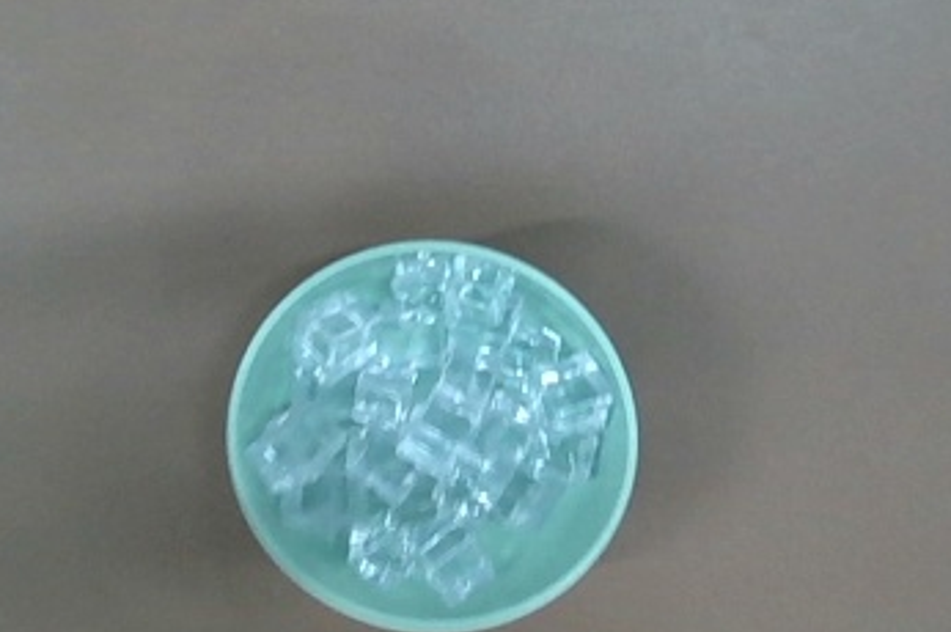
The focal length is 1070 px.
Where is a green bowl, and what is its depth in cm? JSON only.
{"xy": [553, 553], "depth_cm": 36.4}
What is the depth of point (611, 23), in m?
0.37
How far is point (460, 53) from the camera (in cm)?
37.2
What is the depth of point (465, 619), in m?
0.36
